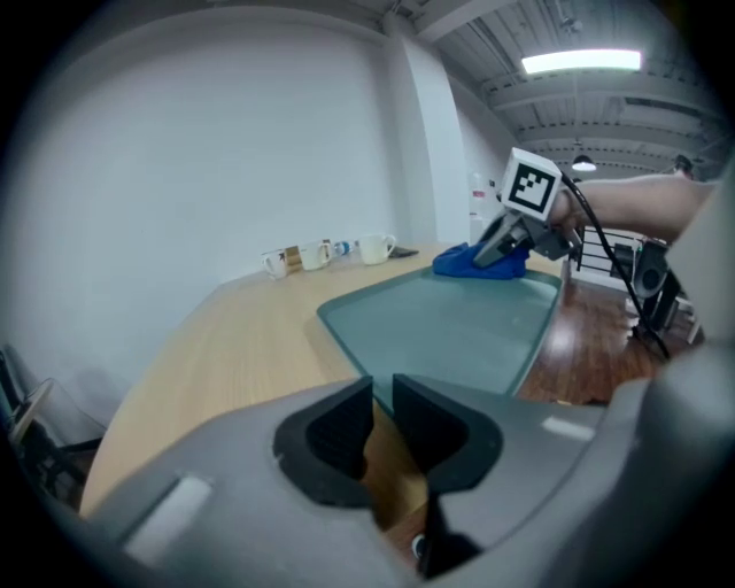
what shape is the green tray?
rectangle with rounded corners
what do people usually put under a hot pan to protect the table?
a trivet
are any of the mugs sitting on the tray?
no
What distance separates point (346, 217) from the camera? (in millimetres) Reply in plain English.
Point (346, 217) lies at roughly 976 millimeters from the camera.
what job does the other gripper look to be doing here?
wiping the tray with a blue cloth
